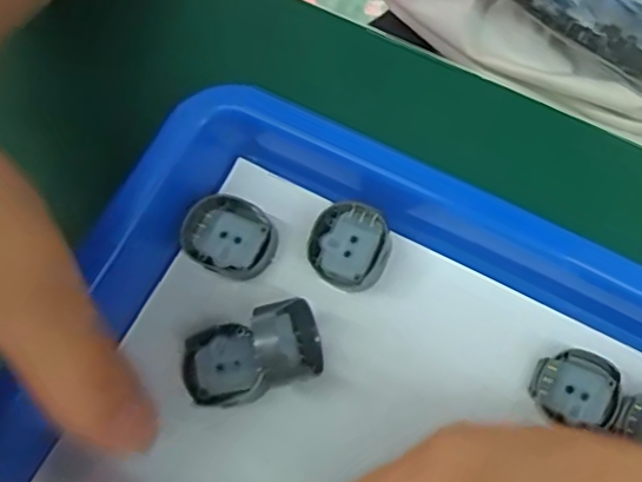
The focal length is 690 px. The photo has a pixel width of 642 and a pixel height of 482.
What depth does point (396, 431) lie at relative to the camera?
0.742ft

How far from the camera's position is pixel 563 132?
32.4 cm

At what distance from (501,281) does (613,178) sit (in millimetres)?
114

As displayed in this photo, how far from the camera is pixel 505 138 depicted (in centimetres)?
32.8

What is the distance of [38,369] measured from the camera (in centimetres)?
18.4

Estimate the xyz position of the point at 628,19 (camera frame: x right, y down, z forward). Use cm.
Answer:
(13.8, -10.1, 28.8)

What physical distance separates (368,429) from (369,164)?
3.64 inches

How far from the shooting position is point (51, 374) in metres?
0.186

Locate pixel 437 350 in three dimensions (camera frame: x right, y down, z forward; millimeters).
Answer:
(40, 37, 231)

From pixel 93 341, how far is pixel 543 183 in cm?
21.3

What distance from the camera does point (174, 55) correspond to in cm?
30.4

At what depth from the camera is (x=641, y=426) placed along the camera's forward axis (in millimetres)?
203

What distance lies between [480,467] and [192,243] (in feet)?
0.446

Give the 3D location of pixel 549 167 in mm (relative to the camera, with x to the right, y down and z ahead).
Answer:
(112, -36, 322)

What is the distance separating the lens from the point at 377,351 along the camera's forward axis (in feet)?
0.767

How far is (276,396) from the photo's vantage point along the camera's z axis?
23.5cm
